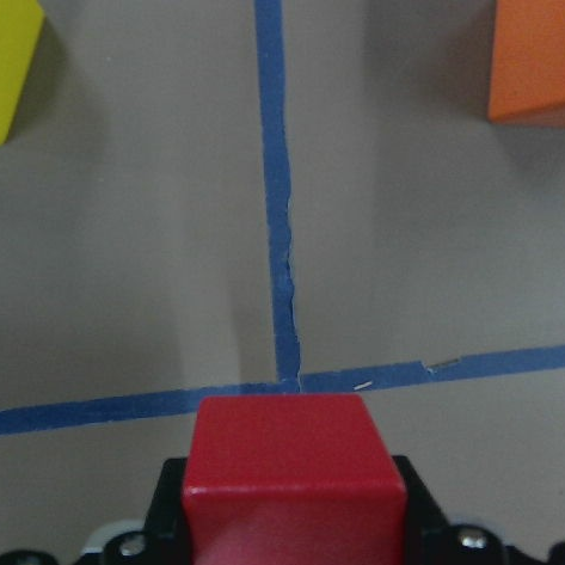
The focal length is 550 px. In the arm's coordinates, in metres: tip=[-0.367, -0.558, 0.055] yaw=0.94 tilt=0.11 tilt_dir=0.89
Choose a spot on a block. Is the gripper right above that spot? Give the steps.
Block: pixel (290, 467)
Going straight down, the gripper lands at: (283, 487)
Offset right in the image ≈ -0.002 m
Offset up in the image ≈ 0.016 m
Image right, in the arm's axes = (cos(yaw), sin(yaw)) = (cos(0.94), sin(0.94)) = (0.590, 0.808)
Image up, in the arm's axes = (-sin(yaw), cos(yaw)) = (-0.808, 0.590)
Move = offset right * image right + offset up * image up = -0.002 * (0.590, 0.808) + 0.016 * (-0.808, 0.590) = (-0.014, 0.008) m
Target = tip + move = (-0.367, -0.558) + (-0.014, 0.008) = (-0.381, -0.550) m
Distance to move = sqrt((-0.014)^2 + 0.008^2) = 0.016 m
Lined up (within 0.02 m)? 0.016 < 0.02, so yes
